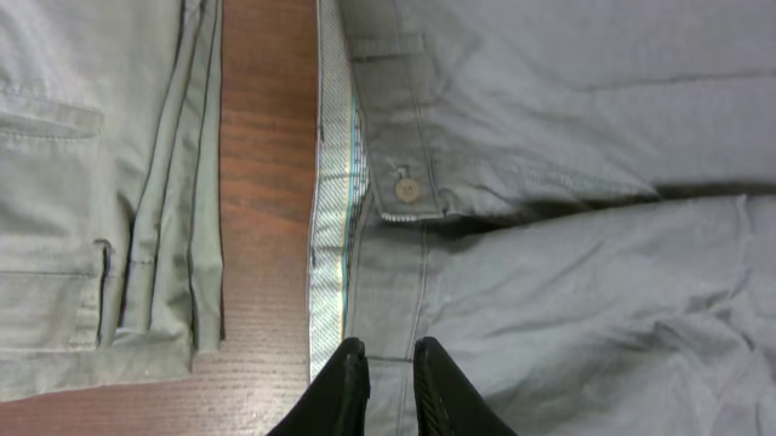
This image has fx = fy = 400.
**Is the horizontal gap from the welt pocket seen at (x=36, y=116) to the left edge bigger than half the image width?
A: yes
B: no**
B: no

**Rotate the picture 90 degrees clockwise: which edge, top or bottom, is the welt pocket seen at (x=36, y=116) now closer to?
A: bottom
B: top**
B: top

